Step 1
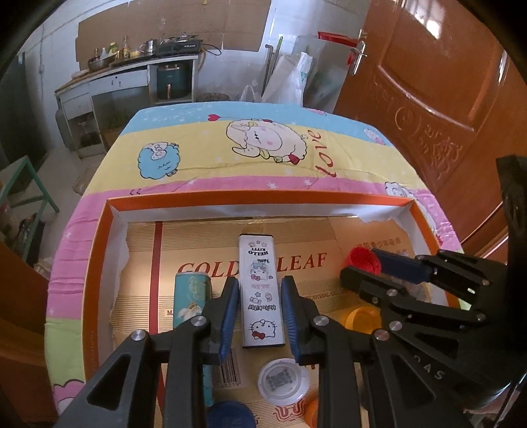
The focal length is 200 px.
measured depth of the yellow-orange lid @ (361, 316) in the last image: 121 mm
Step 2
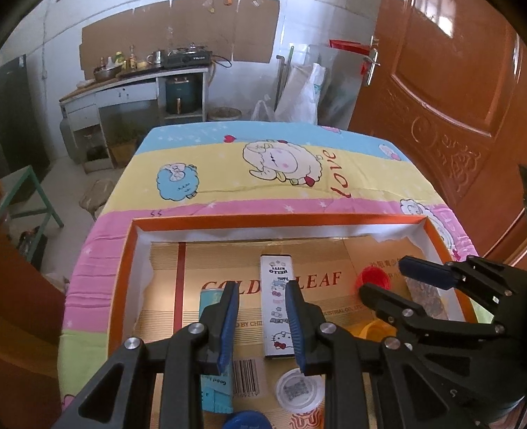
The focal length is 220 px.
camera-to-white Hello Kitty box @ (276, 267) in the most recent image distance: 156 mm
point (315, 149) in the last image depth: 330 mm
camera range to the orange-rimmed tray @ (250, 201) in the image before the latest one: 148 mm
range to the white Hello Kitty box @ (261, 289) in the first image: 119 mm
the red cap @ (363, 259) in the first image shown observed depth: 146 mm
